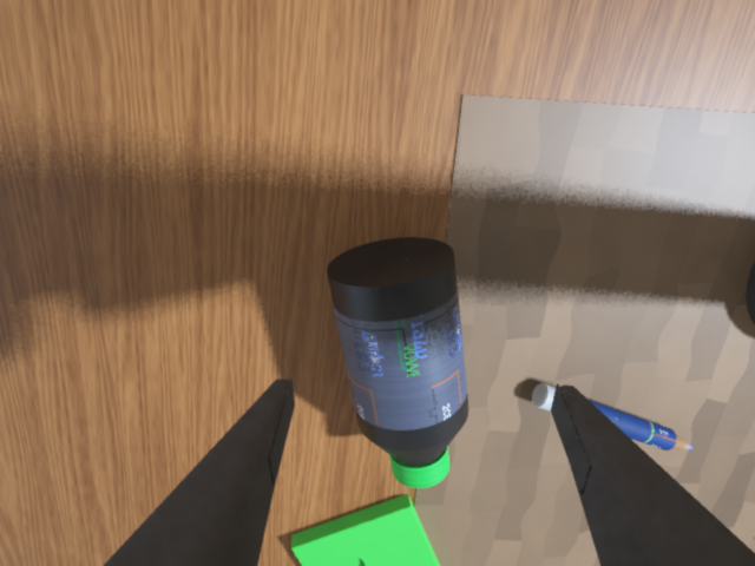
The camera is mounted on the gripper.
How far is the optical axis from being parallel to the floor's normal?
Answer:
About 24°
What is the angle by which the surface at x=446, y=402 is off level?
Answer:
About 29°
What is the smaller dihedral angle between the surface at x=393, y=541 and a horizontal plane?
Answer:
About 0°
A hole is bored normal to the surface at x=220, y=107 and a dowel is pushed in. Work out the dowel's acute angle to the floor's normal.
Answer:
About 0°
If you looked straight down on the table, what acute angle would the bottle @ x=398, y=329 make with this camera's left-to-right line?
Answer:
About 81°
